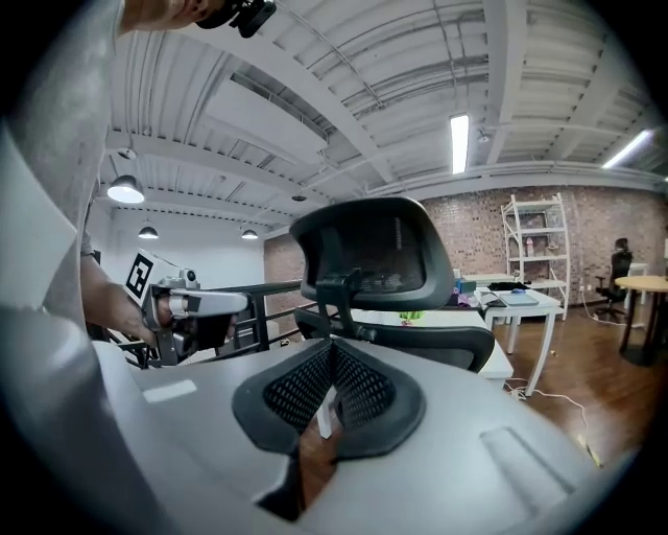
1. Tell me if the surface at column 277, row 303 is nearer to the camera than 3 m.
No
2. Range to the surface at column 342, row 184, in m? Roughly is fine.
I'd estimate 3.1 m.
3. Could you check which is nearer to the camera, the surface at column 221, row 205 or the surface at column 283, row 289?
The closer one is the surface at column 283, row 289.
4. In this photo, does the surface at column 366, row 335 lie less than 0.46 m from the point the shot was taken from?
Yes
5. What's the distance from my viewpoint to the surface at column 283, row 257, in m? Roughly is fine.
About 5.7 m from the camera.
6. Estimate the distance from the camera to the surface at column 382, row 137. I need it in m. Roughly is fine.
2.0 m, roughly.
